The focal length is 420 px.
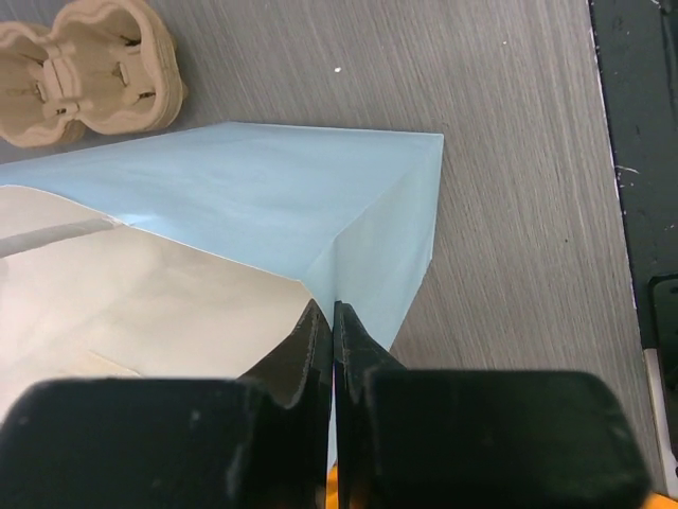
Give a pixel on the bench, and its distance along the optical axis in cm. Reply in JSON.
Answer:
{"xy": [509, 127], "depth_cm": 34.0}

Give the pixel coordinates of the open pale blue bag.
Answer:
[266,203]

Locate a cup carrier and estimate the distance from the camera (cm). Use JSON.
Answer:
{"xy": [90, 69], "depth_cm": 37.2}

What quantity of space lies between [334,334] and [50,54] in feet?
1.389

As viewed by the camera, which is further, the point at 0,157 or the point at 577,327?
the point at 0,157

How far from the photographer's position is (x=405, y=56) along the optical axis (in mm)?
342

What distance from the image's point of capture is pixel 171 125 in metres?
0.426

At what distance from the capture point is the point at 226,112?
1.326 feet

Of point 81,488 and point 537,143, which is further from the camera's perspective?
point 537,143

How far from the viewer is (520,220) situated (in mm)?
365

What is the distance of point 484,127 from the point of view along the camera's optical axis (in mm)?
345

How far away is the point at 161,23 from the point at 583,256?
0.409m

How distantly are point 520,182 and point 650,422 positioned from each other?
0.273m

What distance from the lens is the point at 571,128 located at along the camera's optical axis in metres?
0.327

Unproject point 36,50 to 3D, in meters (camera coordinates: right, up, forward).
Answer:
(-0.284, 0.193, 0.385)

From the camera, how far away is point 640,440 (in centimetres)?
41.0

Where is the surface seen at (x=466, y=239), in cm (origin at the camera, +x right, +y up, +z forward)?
(11.7, 1.6, 38.4)

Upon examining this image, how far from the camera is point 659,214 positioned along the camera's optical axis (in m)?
0.331

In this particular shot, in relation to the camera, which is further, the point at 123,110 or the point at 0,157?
the point at 0,157

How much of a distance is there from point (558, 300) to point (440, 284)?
0.108m
